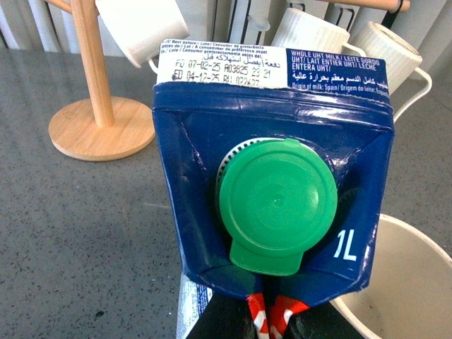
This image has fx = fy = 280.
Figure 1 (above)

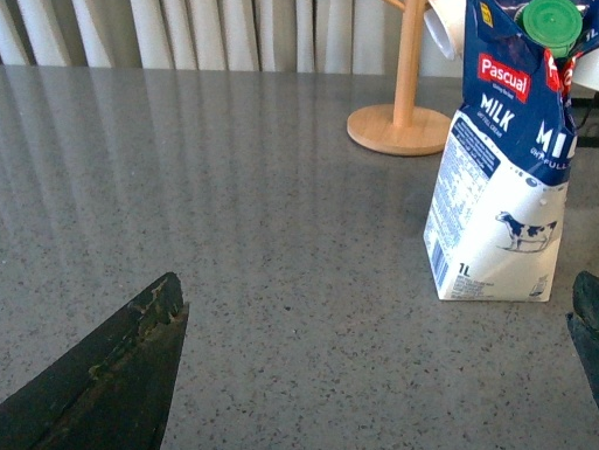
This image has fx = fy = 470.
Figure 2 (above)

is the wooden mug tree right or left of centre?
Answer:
right
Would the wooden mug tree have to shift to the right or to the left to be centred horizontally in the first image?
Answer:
right
